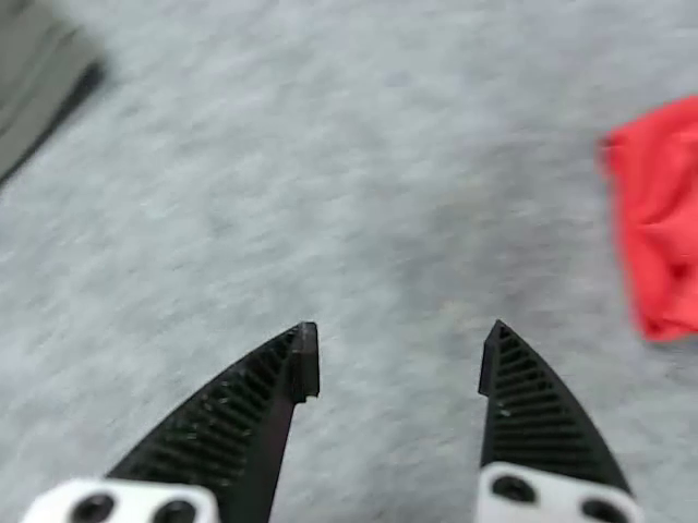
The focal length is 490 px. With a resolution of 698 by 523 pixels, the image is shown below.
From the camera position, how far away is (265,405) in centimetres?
10.0

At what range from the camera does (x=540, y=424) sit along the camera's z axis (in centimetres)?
9.2

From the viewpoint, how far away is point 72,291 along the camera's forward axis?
205 millimetres

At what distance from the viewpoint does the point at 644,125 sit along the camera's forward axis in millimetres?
226

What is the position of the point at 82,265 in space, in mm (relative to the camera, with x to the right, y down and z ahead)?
(-105, 4, 206)

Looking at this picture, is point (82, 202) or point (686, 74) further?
point (686, 74)

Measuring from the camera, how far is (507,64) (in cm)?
23.0

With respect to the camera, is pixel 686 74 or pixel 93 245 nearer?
pixel 93 245

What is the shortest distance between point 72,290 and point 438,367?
0.517 feet

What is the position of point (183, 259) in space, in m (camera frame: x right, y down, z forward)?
(-0.065, 0.002, 0.210)

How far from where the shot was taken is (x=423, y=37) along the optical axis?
0.227 m

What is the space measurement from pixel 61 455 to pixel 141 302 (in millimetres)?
68

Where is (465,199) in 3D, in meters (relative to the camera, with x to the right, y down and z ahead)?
(0.058, -0.025, 0.224)

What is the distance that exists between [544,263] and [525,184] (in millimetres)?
37

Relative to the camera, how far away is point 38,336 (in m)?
0.202

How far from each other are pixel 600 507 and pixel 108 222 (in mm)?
198

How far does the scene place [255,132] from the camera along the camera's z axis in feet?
0.712

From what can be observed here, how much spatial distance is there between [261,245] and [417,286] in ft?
0.232

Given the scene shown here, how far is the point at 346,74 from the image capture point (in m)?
0.222

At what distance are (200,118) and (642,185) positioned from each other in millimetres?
199
